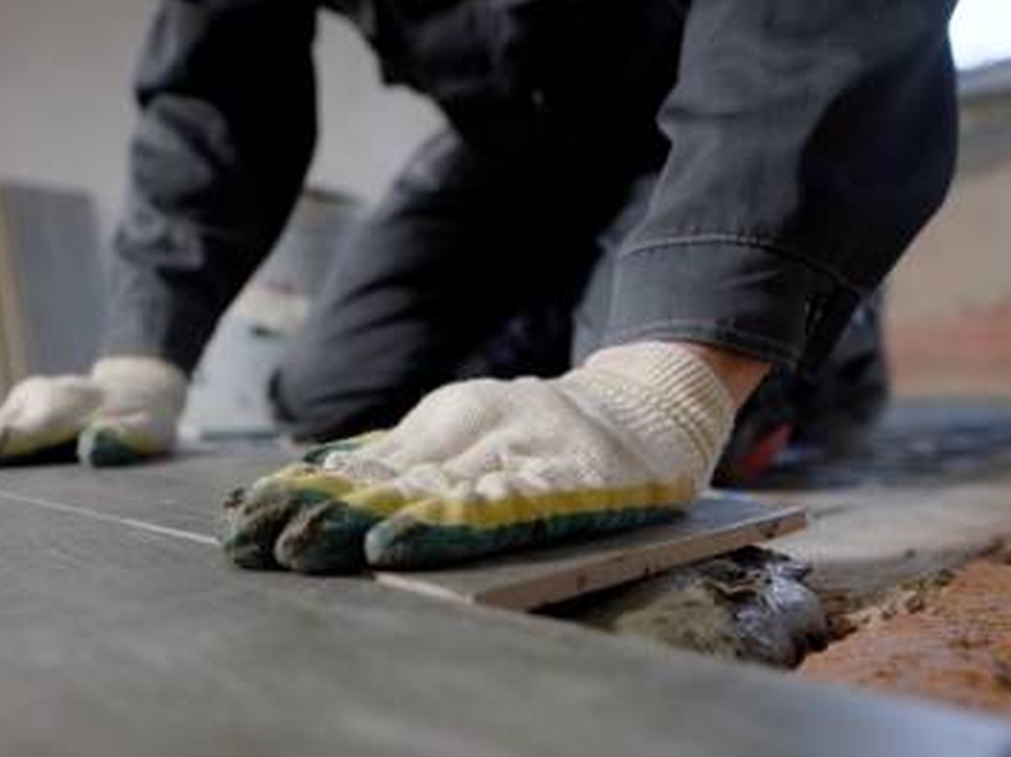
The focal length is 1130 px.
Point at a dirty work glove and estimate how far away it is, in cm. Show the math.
Position in the image: (495, 469)
Opposite edges: (221, 538), (729, 407)
Span in pixels = √((729 - 221)² + (538 - 407)²) = 525 px
Physical span ≈ 20.0 cm
Depth = focal length · physical span / span in pixels = 1130 · 20.0 / 525 = 43.0 cm
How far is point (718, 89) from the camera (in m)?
0.521
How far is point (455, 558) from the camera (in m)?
0.404
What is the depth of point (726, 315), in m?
0.490
